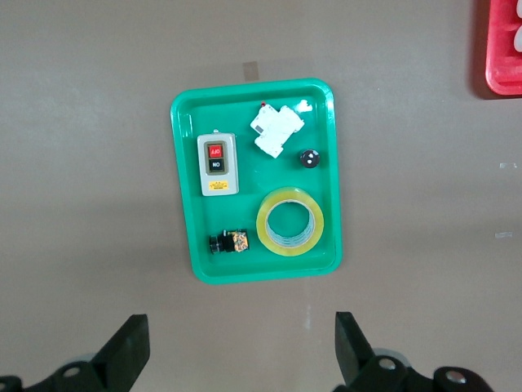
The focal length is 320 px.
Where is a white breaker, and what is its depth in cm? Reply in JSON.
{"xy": [274, 126], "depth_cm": 50.5}
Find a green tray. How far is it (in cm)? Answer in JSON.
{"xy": [227, 109], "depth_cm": 53.0}
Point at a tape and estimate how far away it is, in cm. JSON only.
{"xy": [296, 245], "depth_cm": 53.5}
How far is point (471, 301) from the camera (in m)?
0.597
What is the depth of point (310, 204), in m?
0.515
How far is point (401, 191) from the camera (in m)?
0.558
